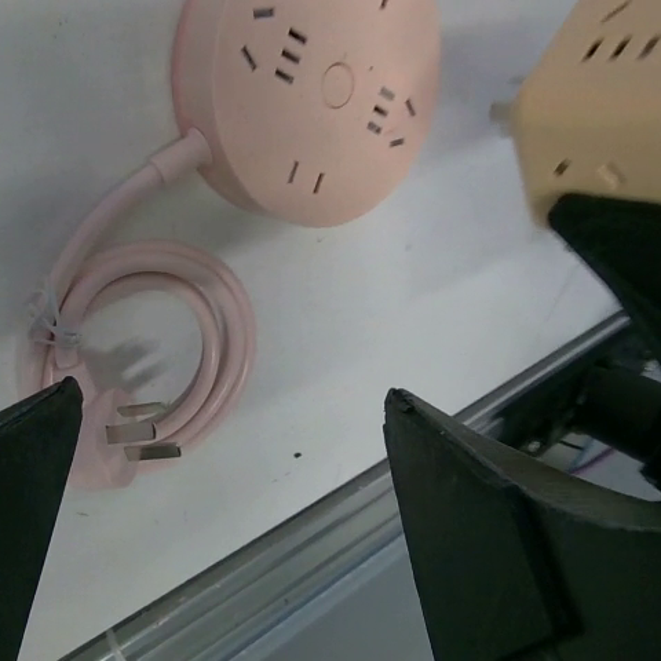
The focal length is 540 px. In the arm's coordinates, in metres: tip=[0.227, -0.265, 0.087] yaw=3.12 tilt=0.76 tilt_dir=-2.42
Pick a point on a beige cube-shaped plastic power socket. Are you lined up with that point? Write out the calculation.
Beige cube-shaped plastic power socket: at (605, 109)
Going straight down, the gripper lands at: (127, 316)
Error right in the image: about 0.078 m
Error up in the image: about 0.076 m
Image right, in the arm's axes = (cos(yaw), sin(yaw)) = (cos(3.12), sin(3.12)) = (-1.000, 0.022)
Image up, in the arm's axes = (-sin(yaw), cos(yaw)) = (-0.022, -1.000)
Move = error right * image right + error up * image up = 0.078 * (-1.000, 0.022) + 0.076 * (-0.022, -1.000) = (-0.080, -0.074) m
New position = tip + move = (0.227, -0.265) + (-0.080, -0.074) = (0.147, -0.339) m
Distance to move = sqrt((-0.080)^2 + (-0.074)^2) = 0.109 m
Lined up (within 0.02 m)? 0.109 >= 0.02, so no
